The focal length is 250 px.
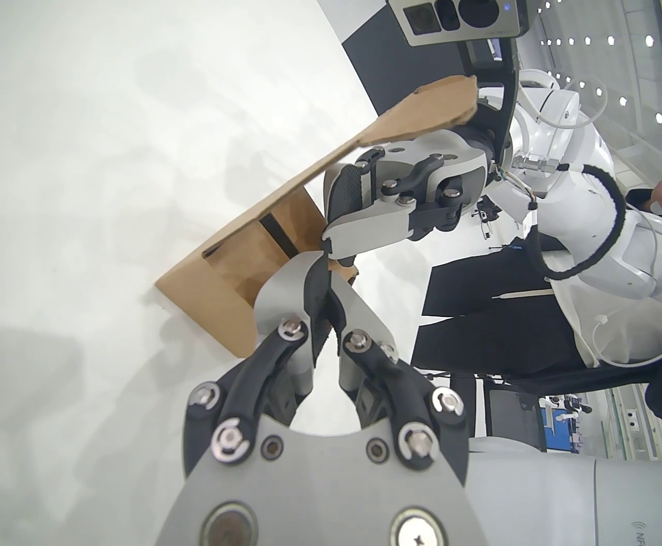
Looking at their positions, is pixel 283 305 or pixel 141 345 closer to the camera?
pixel 283 305

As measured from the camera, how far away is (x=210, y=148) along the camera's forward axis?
20.2 cm

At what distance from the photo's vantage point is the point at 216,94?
214mm

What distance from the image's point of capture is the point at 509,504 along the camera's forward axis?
26.9 centimetres

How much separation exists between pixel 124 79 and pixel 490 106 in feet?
0.840

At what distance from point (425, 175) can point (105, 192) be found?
0.190 metres

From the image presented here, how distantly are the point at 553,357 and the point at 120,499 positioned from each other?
2.656ft

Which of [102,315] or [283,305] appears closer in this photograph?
[283,305]

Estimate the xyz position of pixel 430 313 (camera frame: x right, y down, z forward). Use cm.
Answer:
(36.0, 12.5, 82.5)

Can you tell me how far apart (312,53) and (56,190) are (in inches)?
14.74

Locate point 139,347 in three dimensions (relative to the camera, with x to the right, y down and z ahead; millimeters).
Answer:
(-109, 42, 142)

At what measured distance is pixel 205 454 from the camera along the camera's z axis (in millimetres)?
57

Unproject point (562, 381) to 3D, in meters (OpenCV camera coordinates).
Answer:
(0.581, 0.254, 0.555)

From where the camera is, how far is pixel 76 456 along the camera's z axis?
0.364 ft

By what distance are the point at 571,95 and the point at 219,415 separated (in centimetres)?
33.0

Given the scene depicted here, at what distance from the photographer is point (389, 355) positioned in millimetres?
83

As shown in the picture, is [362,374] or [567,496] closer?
[362,374]

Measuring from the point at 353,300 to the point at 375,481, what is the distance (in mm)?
67

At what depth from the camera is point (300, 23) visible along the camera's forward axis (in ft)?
1.096

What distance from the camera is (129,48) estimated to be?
6.50 inches

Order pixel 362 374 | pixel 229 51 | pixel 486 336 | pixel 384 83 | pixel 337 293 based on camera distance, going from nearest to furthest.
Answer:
pixel 362 374
pixel 337 293
pixel 229 51
pixel 486 336
pixel 384 83

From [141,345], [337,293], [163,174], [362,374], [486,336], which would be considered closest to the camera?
[362,374]

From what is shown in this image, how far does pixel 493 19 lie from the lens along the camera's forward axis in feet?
0.320
